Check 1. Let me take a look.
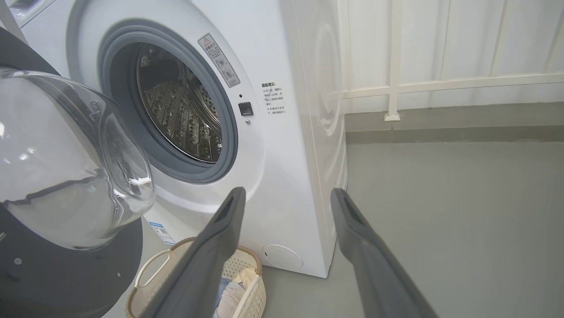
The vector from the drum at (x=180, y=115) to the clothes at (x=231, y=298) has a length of 60 cm.
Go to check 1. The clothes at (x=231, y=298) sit 49 cm from the camera.
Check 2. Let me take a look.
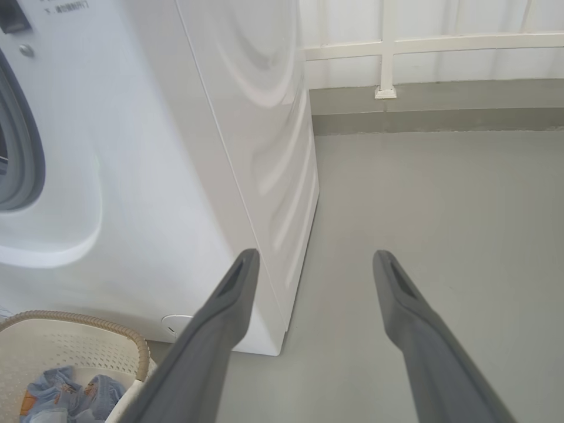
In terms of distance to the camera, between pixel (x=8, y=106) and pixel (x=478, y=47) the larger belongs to pixel (x=478, y=47).
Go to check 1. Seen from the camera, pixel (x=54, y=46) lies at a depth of 42 cm.
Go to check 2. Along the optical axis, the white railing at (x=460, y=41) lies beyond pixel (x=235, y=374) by 43 cm.
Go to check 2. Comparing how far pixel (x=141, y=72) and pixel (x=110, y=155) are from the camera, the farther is pixel (x=110, y=155).
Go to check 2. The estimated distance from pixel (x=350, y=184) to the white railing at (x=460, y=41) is 60 cm.
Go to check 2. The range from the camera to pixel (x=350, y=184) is 80 cm.
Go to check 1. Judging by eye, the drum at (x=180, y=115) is 74 cm from the camera.
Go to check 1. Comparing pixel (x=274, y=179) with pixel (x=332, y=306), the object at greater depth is pixel (x=332, y=306).
